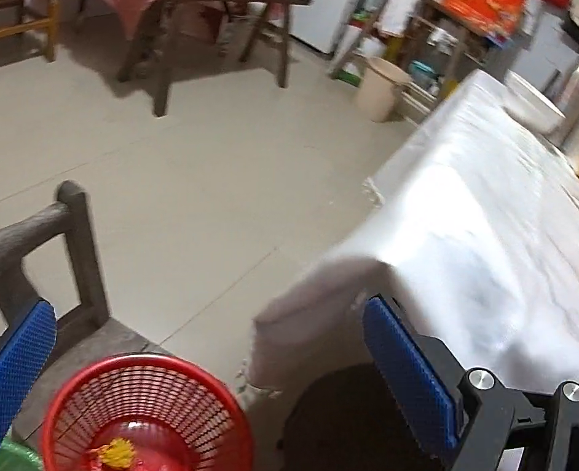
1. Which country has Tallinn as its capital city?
Estonia
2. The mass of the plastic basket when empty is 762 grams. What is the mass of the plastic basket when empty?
The mass of the empty plastic basket is 762 grams.
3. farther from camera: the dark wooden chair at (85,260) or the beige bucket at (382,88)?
That would be the beige bucket.
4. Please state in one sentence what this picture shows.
The picture shows a tiled floor with wooden furniture, a table draped in a white covering, and a plastic basket in the foreground, with parts of a gripper at the edges.
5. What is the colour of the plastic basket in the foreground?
Red
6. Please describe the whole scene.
The view looks across a pale tiled floor, with a cloth-like covering hanging over a table on the right and wooden furniture on the left and in the background. A plastic basket holding a few small items stands in the foreground. Blue and black parts of a gripper appear along the lower edges.
